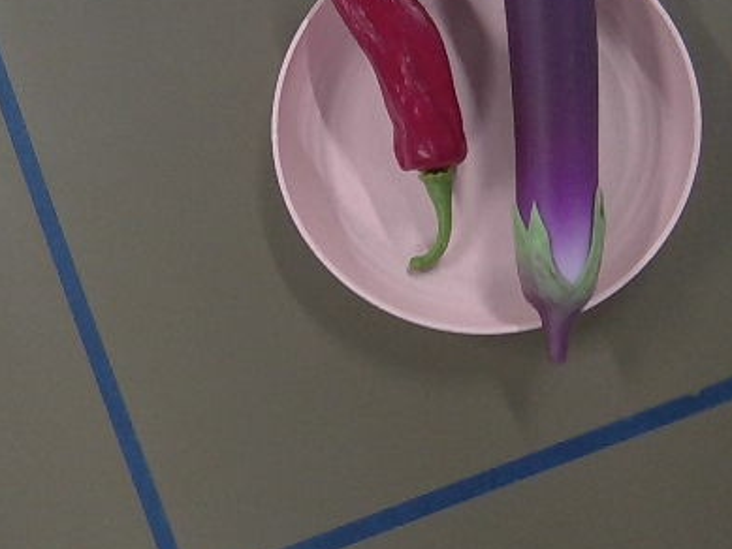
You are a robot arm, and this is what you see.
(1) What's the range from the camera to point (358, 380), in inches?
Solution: 17.3 inches
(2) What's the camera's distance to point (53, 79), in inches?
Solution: 18.5 inches
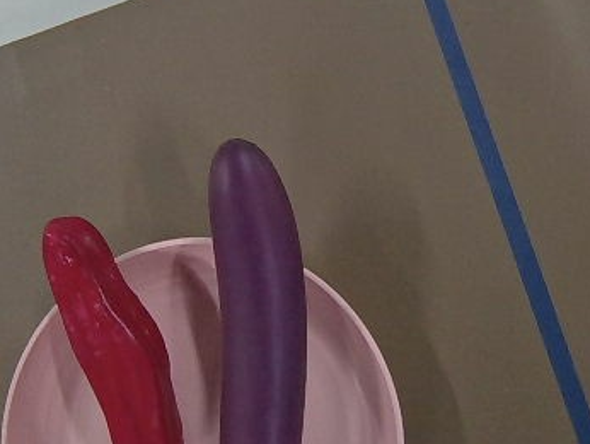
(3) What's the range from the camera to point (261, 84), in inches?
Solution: 16.9 inches
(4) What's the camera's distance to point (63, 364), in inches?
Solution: 16.4 inches
